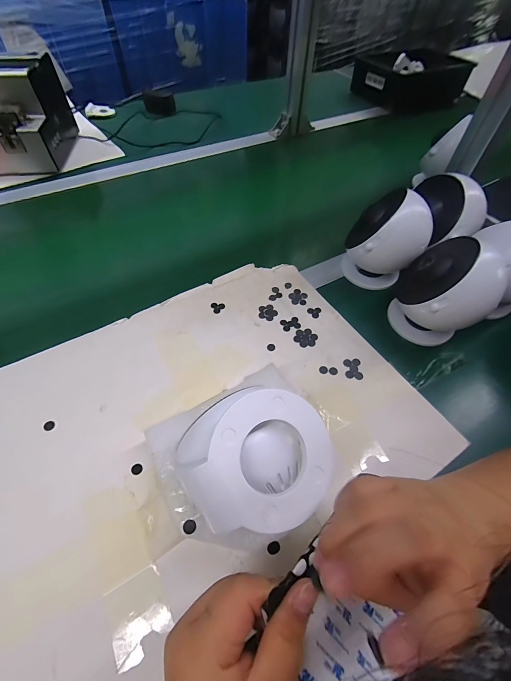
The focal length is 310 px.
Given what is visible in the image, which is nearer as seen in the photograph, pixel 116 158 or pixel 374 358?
pixel 374 358

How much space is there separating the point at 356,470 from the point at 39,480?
308mm

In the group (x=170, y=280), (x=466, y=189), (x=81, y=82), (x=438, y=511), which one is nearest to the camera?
(x=438, y=511)

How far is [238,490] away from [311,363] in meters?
0.21

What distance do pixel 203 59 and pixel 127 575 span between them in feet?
4.20

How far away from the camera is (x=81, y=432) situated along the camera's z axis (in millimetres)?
328

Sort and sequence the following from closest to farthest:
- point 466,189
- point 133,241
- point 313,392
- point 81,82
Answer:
1. point 313,392
2. point 466,189
3. point 81,82
4. point 133,241

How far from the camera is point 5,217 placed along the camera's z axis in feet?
3.36

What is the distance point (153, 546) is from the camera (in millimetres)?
268

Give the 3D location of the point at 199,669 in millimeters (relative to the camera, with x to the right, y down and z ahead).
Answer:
(-26, 153, 145)

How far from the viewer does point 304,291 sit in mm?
450

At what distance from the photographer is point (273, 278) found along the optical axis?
18.10 inches

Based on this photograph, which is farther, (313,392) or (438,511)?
(313,392)

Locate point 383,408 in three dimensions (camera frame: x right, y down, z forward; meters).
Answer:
(0.145, 0.077, 0.355)

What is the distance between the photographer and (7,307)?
3.767 feet

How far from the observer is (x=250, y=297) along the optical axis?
439mm

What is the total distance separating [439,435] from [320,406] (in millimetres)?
128

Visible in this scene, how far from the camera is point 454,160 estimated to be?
47.8cm

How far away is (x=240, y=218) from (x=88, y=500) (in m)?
1.15

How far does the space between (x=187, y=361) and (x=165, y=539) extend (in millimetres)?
182

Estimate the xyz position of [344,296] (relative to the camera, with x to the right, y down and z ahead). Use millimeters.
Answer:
(138, -68, 484)

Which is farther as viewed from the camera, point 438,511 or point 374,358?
point 374,358

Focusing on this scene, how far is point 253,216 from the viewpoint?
1237 millimetres
